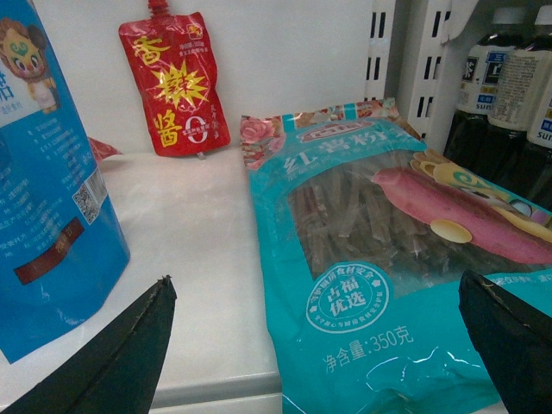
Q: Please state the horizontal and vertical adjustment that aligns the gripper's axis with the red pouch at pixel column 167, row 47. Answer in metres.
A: left by 0.133m / up by 0.039m
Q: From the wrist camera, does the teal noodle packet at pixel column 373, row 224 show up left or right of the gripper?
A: right
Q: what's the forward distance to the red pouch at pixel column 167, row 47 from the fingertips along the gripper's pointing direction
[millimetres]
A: approximately 343mm
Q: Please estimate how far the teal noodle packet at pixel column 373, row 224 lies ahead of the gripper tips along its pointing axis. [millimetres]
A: approximately 107mm
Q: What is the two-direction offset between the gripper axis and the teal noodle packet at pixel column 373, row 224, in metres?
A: right by 0.047m / down by 0.043m
